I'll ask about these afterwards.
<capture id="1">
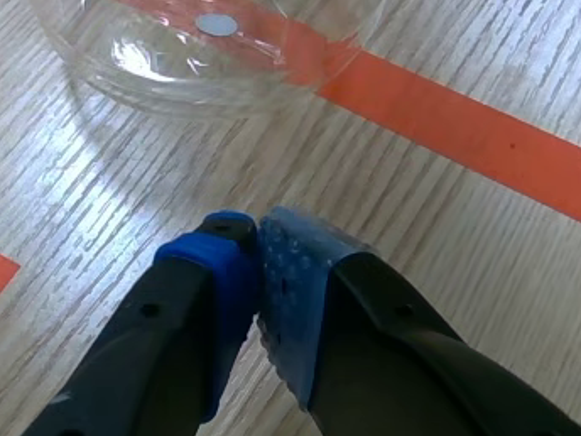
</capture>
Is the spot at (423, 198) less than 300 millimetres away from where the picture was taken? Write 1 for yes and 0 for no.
1
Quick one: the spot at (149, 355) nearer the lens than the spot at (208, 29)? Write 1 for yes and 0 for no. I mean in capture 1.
1
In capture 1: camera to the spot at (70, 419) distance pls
~68 millimetres
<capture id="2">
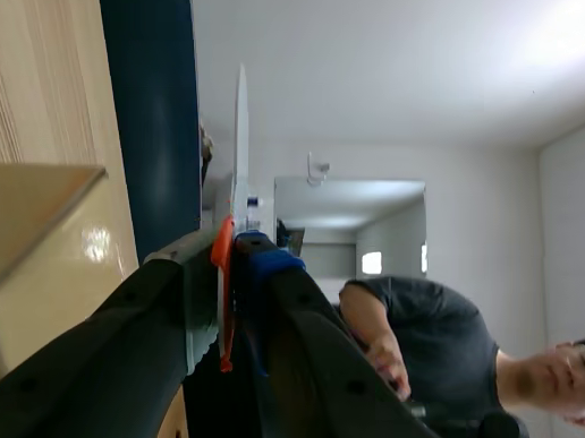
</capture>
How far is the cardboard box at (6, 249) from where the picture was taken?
~128 millimetres
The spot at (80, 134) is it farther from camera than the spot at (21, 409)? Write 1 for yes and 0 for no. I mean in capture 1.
1
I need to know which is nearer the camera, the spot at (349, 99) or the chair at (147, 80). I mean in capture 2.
the chair at (147, 80)
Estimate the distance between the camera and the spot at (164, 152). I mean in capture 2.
~580 millimetres
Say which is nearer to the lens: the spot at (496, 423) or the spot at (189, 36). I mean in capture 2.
the spot at (189, 36)
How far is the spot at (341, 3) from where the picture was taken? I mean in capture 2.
~1509 millimetres
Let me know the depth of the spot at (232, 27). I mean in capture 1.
~187 millimetres
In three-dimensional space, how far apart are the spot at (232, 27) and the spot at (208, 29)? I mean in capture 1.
~7 millimetres
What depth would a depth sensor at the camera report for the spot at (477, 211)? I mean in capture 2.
~2767 millimetres
